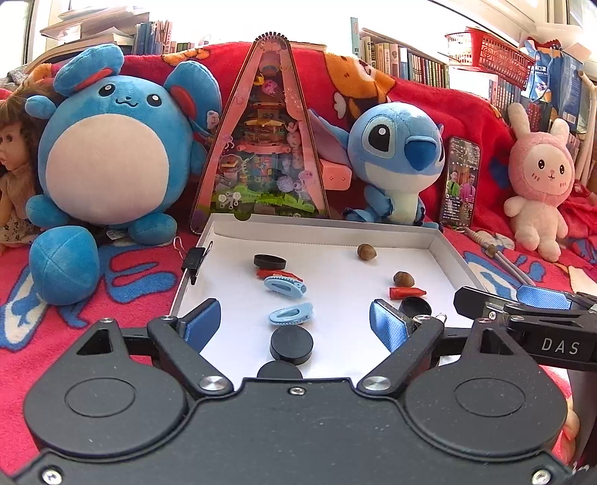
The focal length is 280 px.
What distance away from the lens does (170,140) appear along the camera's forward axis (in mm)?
267

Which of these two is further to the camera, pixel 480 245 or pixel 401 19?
pixel 401 19

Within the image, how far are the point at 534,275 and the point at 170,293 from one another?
52.5 centimetres

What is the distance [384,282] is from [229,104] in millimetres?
253

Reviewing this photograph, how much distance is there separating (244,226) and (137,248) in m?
0.14

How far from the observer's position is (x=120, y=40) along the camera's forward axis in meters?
0.27

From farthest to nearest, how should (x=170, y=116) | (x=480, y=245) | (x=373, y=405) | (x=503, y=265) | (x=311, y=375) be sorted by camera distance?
(x=480, y=245) → (x=503, y=265) → (x=170, y=116) → (x=311, y=375) → (x=373, y=405)

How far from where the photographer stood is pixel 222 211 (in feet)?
1.09

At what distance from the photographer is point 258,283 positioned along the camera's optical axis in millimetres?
269

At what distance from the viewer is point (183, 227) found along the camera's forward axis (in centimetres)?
34.5

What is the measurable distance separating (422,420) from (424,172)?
1.083 feet

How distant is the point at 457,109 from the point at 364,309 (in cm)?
40.3

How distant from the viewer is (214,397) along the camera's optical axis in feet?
0.18

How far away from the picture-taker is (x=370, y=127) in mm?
316

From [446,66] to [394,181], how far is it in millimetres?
326

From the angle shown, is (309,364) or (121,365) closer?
(121,365)

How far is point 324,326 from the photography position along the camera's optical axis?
0.23 m

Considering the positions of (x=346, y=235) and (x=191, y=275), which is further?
(x=346, y=235)

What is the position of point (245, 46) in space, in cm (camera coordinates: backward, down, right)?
(-32.3, -26.5, -7.2)

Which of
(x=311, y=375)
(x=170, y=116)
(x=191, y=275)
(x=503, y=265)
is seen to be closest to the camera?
(x=311, y=375)

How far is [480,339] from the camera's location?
75 millimetres

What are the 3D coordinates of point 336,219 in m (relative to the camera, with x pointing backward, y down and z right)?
(-0.368, -0.021, 0.053)

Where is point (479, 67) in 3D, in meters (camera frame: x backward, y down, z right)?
(-0.401, -0.343, 0.375)
